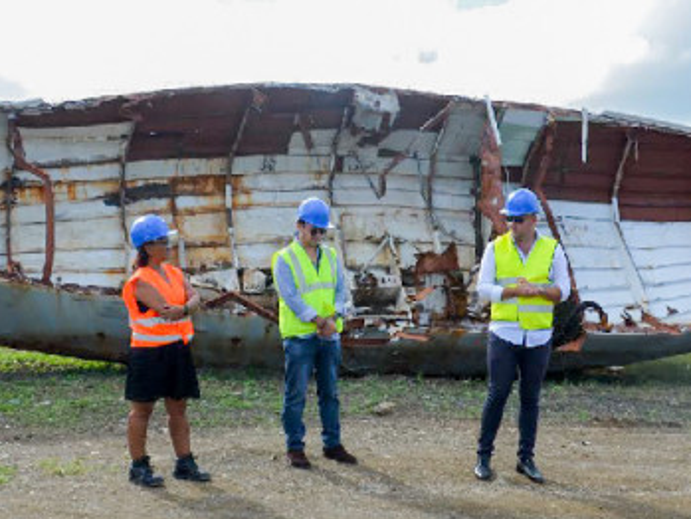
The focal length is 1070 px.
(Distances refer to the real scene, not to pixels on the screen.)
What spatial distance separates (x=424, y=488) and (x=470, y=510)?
1.55 feet

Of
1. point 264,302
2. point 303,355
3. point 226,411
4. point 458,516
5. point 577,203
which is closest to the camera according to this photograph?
point 458,516

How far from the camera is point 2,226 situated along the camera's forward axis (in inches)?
385

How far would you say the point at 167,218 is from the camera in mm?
10146

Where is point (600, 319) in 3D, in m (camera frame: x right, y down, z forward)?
(2.30, 0.54, 9.60)

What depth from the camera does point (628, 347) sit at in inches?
383

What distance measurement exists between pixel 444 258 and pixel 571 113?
187cm

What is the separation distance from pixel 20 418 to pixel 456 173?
5410 mm

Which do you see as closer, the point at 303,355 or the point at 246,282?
the point at 303,355

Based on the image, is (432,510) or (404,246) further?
(404,246)

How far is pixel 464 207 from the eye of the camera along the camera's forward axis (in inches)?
436

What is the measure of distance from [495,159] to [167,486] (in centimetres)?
555

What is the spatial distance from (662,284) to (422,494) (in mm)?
7012

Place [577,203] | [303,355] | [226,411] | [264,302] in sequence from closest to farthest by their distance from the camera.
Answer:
[303,355] < [226,411] < [264,302] < [577,203]

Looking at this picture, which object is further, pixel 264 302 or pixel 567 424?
pixel 264 302

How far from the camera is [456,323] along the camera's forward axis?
31.1 feet

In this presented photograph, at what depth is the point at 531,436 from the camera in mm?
5744

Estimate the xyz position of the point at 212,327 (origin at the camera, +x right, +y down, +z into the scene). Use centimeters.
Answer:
(-111, 58, 907)

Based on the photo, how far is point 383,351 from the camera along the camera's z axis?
9.29 metres

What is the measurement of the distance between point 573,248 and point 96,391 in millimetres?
5180

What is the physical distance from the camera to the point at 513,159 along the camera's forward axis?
11077 mm

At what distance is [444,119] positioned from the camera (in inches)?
414

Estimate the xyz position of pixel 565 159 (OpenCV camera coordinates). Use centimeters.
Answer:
(233, -106, 1134)
